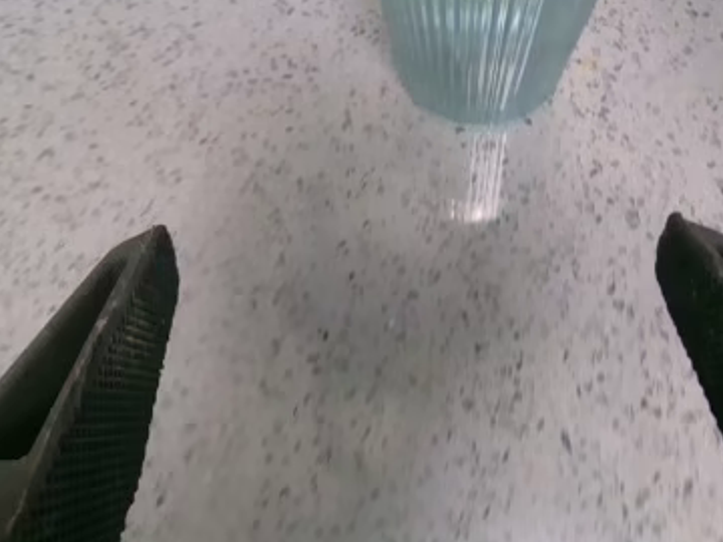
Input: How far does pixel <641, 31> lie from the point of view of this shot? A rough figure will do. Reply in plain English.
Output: About 27 cm from the camera.
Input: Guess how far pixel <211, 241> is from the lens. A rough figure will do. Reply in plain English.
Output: 27 cm, roughly.
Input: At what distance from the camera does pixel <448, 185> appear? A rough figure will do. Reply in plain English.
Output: Its depth is about 27 cm.
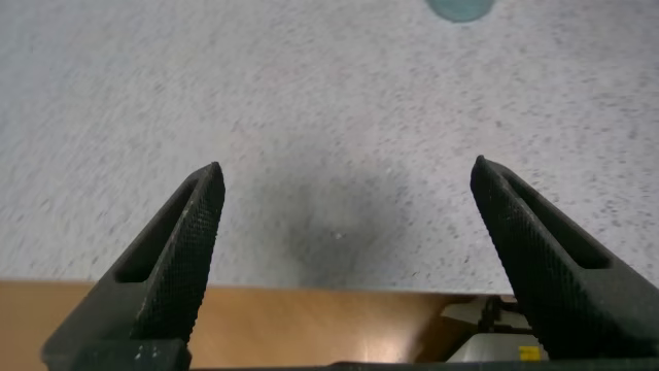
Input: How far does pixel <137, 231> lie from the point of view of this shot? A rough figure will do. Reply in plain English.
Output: About 33 cm from the camera.
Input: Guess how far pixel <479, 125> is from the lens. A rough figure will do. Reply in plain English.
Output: 32 cm, roughly.
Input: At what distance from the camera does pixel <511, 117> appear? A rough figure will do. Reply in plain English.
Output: Its depth is about 32 cm.
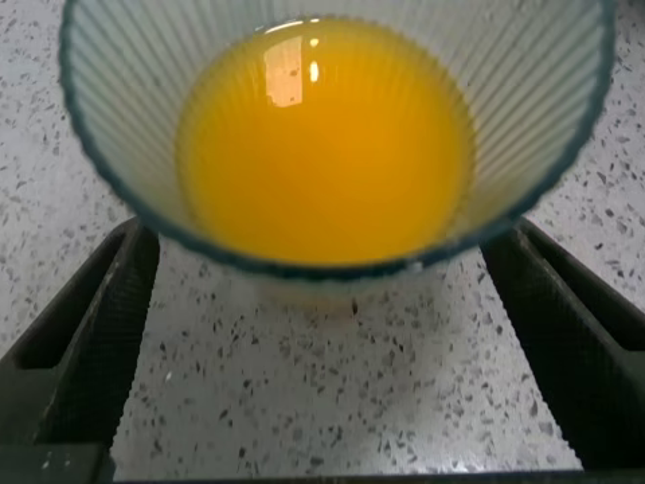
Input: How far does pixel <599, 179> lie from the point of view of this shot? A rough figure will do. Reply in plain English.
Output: About 18 cm from the camera.
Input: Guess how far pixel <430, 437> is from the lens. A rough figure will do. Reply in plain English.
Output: 15 cm, roughly.
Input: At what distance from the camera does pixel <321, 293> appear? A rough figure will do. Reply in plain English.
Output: Its depth is about 16 cm.
